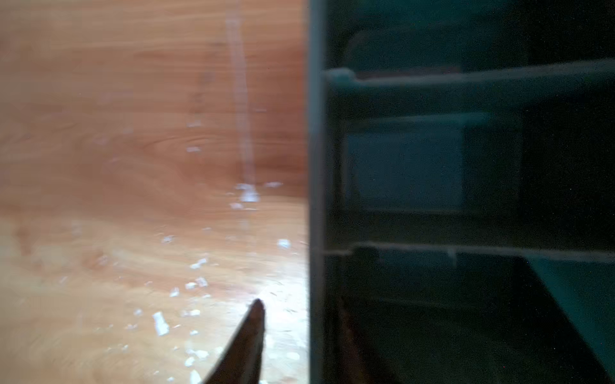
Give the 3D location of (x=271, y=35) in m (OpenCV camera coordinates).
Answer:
(-0.021, -0.101, 0.155)

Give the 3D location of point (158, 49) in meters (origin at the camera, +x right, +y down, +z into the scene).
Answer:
(-0.113, -0.102, 0.172)

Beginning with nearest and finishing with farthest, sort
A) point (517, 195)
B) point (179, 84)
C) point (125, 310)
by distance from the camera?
point (517, 195) < point (179, 84) < point (125, 310)

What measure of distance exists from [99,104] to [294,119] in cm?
17.3

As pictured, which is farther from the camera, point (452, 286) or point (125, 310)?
point (125, 310)

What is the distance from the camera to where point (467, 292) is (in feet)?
0.460

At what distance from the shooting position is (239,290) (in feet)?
0.576

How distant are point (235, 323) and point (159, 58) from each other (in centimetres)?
21.0

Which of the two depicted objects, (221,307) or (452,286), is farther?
(221,307)

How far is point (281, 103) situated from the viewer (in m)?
0.158

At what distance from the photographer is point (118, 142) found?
18.6 cm

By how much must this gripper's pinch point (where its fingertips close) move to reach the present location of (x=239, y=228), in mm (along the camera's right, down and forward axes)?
(-47, -19, 77)

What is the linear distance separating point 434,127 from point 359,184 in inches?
2.23

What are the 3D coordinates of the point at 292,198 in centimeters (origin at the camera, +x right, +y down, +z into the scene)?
(-0.5, 0.9, 16.1)

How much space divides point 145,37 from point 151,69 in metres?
0.024

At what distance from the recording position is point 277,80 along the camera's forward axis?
0.157 metres

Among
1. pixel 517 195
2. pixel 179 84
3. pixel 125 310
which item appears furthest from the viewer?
pixel 125 310

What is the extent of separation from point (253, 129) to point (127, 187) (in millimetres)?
125

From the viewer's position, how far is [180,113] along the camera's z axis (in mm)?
173

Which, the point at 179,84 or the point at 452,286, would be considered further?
the point at 179,84

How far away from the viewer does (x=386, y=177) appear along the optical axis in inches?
5.61

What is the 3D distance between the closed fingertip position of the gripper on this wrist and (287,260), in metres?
0.073

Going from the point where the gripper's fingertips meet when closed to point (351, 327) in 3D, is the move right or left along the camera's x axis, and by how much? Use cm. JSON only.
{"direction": "right", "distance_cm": 1.8}

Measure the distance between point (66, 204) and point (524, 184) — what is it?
1.182ft

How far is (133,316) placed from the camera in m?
0.198

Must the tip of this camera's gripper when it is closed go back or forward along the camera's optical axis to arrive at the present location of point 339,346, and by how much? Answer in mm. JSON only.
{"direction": "back", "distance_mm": 17}

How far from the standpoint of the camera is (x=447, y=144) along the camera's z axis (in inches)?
5.30
